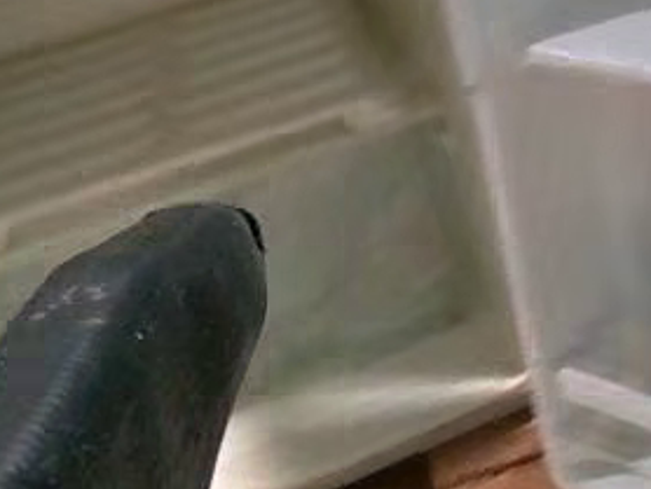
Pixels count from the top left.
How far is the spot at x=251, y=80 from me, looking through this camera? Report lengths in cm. 72.7 cm
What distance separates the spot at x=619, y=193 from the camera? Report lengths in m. 0.479 m
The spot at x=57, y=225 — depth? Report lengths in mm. 659 mm
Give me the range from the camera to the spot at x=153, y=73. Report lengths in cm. 77.1 cm
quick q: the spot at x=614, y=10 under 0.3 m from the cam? no
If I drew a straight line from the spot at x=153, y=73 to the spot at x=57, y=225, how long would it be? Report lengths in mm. 169 mm
